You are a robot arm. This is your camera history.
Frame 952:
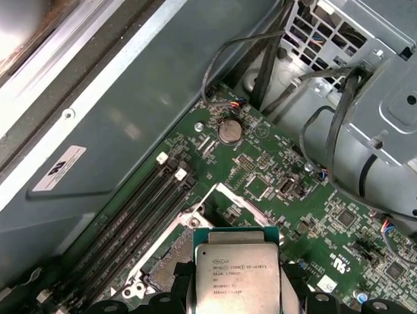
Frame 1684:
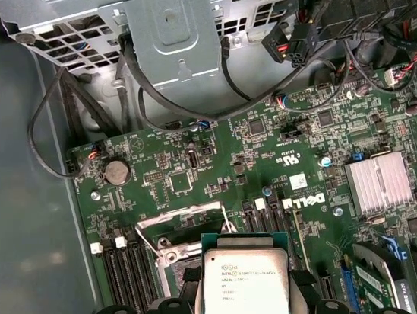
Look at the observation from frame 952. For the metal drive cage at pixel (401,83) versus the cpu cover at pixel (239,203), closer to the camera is the metal drive cage.
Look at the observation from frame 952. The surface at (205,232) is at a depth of 157 mm.
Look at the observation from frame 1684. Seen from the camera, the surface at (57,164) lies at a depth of 246 mm.
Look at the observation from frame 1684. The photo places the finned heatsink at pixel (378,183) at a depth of 237 mm.
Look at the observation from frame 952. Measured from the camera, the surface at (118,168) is 232 mm away.
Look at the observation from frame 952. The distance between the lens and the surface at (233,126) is 257 mm.
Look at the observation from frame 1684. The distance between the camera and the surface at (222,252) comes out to 149 mm.
